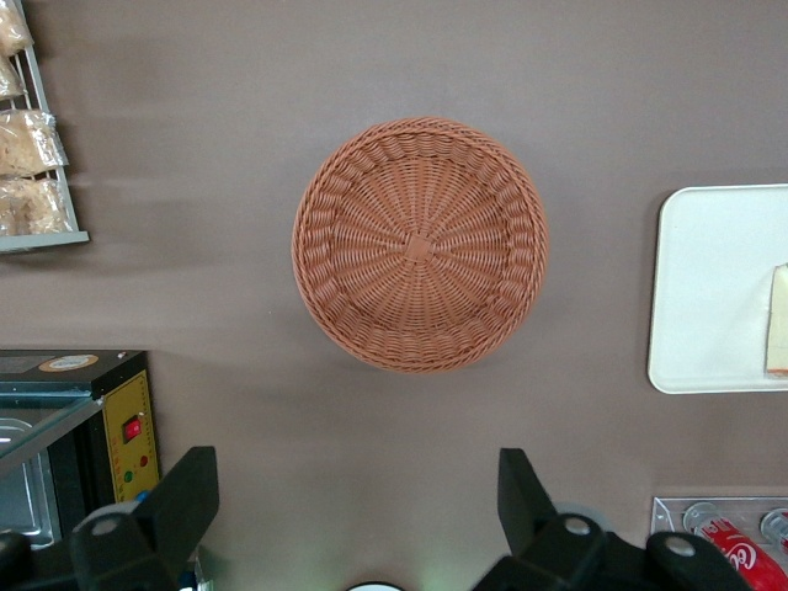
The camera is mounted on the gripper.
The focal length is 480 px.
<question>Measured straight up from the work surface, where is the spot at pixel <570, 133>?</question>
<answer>0.000 meters</answer>
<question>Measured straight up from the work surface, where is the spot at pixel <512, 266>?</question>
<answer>0.028 meters</answer>
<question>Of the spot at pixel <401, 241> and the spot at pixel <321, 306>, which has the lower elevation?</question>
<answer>the spot at pixel <401, 241></answer>
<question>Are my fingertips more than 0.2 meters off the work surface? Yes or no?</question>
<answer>yes</answer>
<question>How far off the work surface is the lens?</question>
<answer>0.601 meters</answer>
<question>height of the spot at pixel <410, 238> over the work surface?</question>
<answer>0.016 meters</answer>
